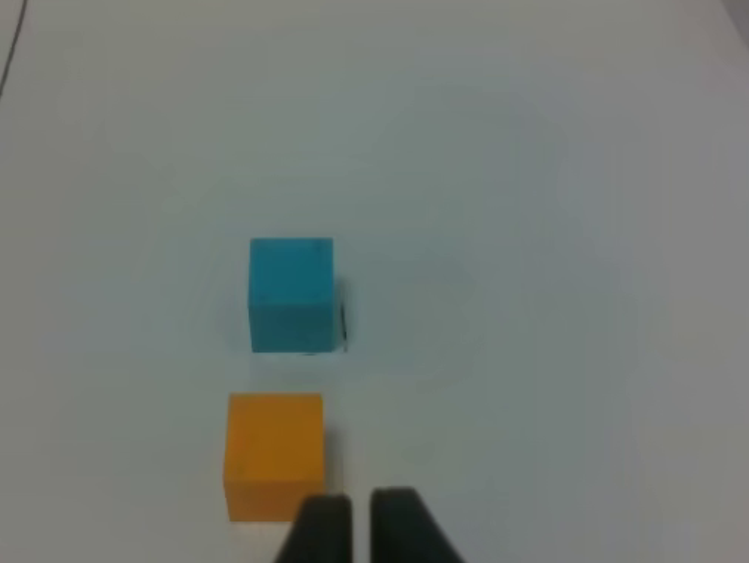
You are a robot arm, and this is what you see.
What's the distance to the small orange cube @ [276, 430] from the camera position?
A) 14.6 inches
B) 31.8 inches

A)

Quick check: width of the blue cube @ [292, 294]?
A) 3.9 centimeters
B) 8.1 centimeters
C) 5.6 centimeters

A)

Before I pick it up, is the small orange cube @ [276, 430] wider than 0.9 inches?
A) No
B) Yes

B)

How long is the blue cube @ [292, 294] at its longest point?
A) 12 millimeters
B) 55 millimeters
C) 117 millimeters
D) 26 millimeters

B)

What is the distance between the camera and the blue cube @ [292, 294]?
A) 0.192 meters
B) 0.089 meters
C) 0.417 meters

C)

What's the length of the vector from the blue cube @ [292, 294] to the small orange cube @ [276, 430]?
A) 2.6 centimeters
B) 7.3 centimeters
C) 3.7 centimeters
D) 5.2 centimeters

B)

